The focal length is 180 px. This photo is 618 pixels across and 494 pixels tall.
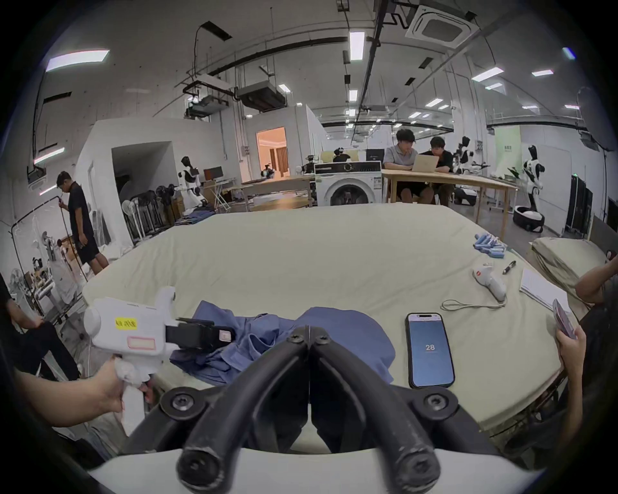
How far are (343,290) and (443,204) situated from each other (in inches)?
90.59

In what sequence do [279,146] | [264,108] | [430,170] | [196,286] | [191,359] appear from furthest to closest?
[279,146], [264,108], [430,170], [196,286], [191,359]

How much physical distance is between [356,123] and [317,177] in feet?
24.111

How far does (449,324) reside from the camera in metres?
0.255

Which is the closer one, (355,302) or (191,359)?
(191,359)

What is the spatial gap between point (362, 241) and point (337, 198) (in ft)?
3.539

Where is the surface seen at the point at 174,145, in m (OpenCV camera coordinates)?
(-3.766, -2.859, 3.716)

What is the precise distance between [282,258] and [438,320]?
0.451 meters

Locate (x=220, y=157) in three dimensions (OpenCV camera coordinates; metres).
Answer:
(-3.131, -3.198, 5.518)

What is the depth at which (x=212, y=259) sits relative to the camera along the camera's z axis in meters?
0.598

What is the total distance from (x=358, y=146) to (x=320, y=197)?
23.303 feet

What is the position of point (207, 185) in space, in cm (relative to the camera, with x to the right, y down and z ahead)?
(-291.4, -178.3, 455.7)

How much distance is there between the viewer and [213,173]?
194.65 inches

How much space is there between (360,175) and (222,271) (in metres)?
1.358

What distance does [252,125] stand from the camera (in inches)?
219.47

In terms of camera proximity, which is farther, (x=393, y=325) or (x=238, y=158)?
(x=238, y=158)

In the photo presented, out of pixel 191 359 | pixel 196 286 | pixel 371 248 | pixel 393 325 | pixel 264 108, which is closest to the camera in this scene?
pixel 191 359

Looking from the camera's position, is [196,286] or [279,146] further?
[279,146]

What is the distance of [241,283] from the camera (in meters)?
0.455

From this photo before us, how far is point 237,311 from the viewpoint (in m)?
0.358

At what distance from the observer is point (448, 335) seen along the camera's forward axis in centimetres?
23.4

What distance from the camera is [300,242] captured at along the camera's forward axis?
0.662 metres

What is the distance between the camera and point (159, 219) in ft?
12.907
